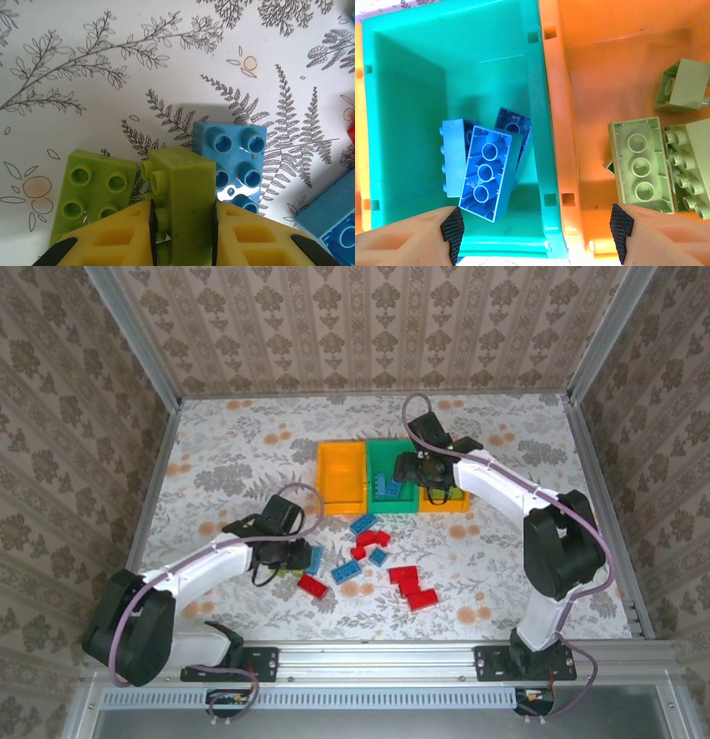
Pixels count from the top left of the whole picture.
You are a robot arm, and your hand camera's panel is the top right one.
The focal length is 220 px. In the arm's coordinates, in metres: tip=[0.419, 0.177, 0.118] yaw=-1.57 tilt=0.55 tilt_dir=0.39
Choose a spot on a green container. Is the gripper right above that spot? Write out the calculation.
Green container: pixel (405, 111)
Where the gripper would land: (545, 203)
Offset right in the picture ≈ -0.104 m
Offset up in the picture ≈ 0.057 m
Picture right, in the arm's axes = (cos(yaw), sin(yaw)) = (cos(-1.57), sin(-1.57)) = (0.001, -1.000)
Picture up, in the arm's axes = (-sin(yaw), cos(yaw)) = (1.000, 0.001)
Move = offset right × picture right + offset up × picture up = -0.104 × (0.001, -1.000) + 0.057 × (1.000, 0.001) = (0.057, 0.104) m
New position = tip + move = (0.419, 0.177) + (0.057, 0.104) = (0.476, 0.281) m
Distance to move = √(0.057² + 0.104²) = 0.119 m
Lined up (within 0.02 m)? 0.119 ≥ 0.02, so no
